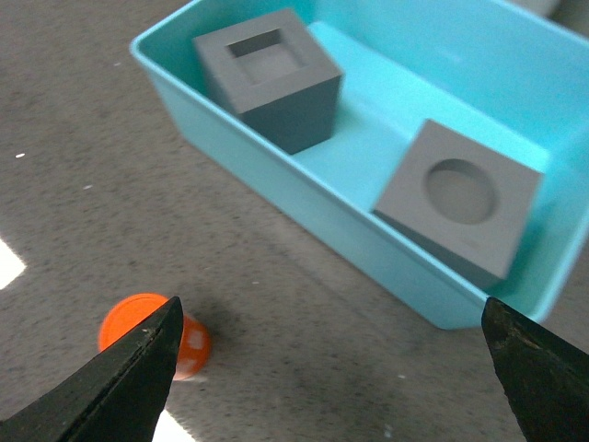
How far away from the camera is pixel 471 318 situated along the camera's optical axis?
22.4 centimetres

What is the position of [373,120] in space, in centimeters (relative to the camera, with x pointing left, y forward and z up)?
(-7.8, 36.7, 10.6)

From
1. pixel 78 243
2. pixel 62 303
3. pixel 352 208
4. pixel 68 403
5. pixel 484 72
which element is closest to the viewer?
pixel 68 403

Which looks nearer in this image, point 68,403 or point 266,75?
point 68,403

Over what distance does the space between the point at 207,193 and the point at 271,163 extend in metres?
0.101

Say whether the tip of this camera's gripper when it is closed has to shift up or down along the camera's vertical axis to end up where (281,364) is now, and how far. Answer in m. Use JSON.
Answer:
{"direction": "down", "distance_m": 0.080}

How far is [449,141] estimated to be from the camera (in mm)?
260

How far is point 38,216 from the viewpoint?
31.4 centimetres

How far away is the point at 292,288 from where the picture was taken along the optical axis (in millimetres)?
294

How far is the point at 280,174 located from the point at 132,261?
0.146m

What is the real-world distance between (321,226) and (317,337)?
0.276 ft

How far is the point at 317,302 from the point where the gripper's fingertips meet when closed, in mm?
194

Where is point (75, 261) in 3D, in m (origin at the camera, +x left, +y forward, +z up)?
(0.180, 0.297, -0.030)

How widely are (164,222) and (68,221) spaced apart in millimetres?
82

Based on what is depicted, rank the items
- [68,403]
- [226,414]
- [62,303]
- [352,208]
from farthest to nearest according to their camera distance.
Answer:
1. [62,303]
2. [226,414]
3. [352,208]
4. [68,403]

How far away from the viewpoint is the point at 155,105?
0.370 metres

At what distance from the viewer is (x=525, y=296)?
214 mm

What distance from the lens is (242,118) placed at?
0.267 metres

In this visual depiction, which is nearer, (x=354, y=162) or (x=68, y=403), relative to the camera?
(x=68, y=403)

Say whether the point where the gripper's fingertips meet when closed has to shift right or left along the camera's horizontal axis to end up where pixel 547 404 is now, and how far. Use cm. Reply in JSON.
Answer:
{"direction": "right", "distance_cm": 4.6}

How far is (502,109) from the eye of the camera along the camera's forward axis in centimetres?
35.7

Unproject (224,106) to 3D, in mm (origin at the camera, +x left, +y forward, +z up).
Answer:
(57, 295, 96)

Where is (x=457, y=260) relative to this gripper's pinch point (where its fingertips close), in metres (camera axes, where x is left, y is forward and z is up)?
(-0.093, 0.126, 0.001)

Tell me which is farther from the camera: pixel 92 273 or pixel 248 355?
pixel 92 273

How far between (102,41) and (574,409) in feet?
1.624

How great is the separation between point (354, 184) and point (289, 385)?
0.178m

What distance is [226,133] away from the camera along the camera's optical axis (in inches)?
10.26
